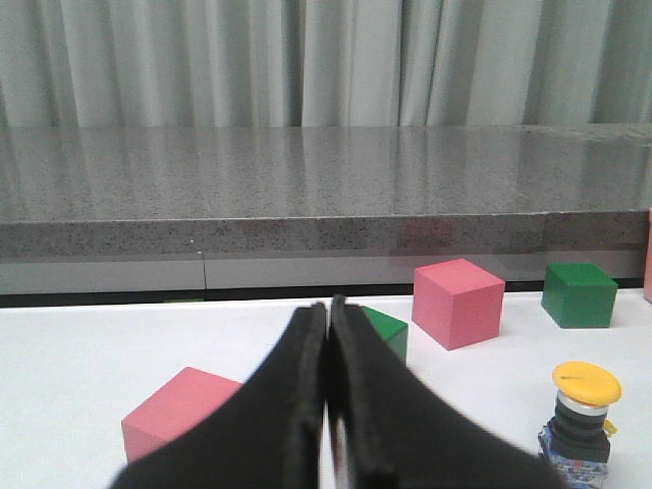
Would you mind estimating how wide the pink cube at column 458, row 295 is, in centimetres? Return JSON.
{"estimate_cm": 8.1}

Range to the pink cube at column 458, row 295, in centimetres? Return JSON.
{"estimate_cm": 44.6}

